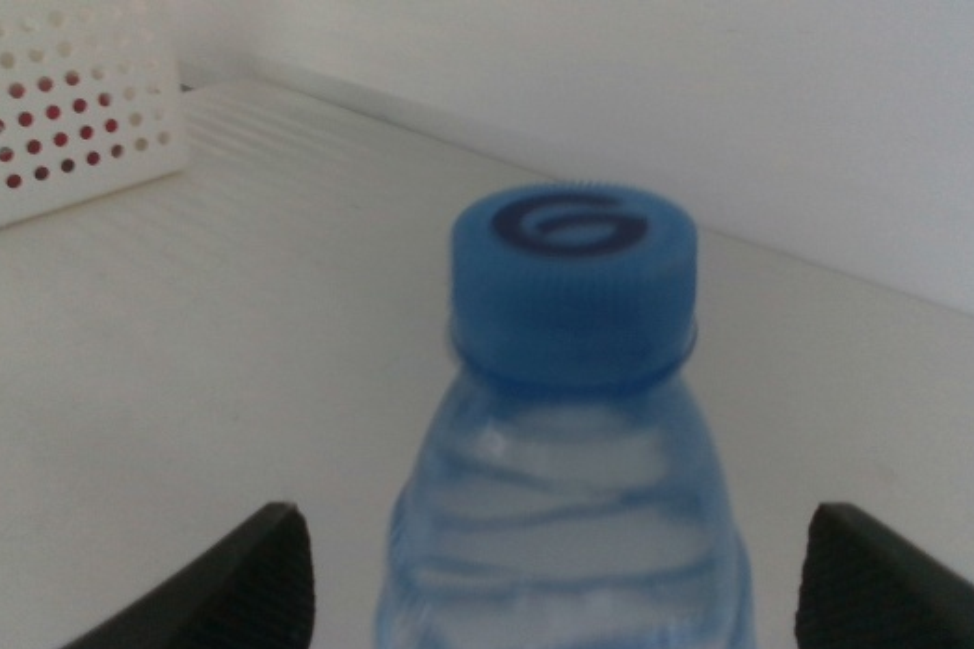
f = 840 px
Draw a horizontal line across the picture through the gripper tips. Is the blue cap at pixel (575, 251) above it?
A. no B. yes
B. yes
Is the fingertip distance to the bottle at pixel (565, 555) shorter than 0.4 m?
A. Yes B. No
A. Yes
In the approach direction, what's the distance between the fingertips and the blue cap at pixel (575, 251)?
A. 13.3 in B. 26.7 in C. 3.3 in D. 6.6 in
A. 13.3 in
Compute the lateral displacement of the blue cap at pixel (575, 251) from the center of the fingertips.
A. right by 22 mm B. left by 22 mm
A. right by 22 mm
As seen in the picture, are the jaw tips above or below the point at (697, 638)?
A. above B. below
A. above
